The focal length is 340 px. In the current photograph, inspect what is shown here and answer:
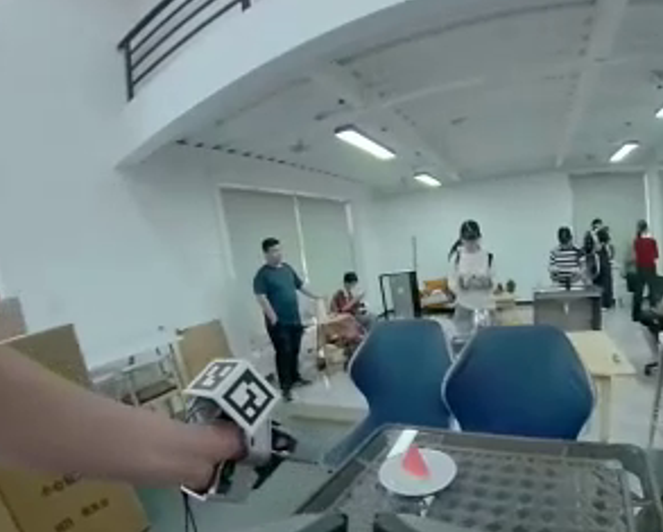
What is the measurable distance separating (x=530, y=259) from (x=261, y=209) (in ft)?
14.373

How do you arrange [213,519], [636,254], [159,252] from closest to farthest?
[213,519] → [159,252] → [636,254]

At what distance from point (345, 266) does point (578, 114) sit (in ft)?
13.475

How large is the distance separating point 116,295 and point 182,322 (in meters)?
0.707

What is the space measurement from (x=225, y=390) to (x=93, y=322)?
291.5 cm

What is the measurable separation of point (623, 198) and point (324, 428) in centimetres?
612.9

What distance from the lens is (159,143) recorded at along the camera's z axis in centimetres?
280.3

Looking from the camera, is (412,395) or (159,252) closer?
(412,395)

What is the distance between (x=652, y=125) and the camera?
3421 mm

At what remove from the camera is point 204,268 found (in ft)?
11.963

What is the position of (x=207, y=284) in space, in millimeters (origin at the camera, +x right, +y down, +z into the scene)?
(-1333, 162, 3629)

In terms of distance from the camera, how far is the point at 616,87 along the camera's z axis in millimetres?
2681

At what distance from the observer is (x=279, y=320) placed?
356.4 centimetres

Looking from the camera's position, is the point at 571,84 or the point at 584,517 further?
the point at 571,84

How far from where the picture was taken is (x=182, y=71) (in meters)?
2.368

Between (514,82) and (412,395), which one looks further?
(514,82)

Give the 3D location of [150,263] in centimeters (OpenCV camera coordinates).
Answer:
(-170.1, -7.4, 312.0)

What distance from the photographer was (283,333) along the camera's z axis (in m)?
3.565

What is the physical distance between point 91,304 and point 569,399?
3.217m

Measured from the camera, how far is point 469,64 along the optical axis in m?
2.623

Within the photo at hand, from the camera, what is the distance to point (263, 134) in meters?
3.745

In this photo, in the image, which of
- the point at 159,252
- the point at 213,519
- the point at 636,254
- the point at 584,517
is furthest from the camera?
the point at 636,254

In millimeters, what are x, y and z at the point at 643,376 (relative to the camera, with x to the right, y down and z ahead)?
(2936, 881, 2337)
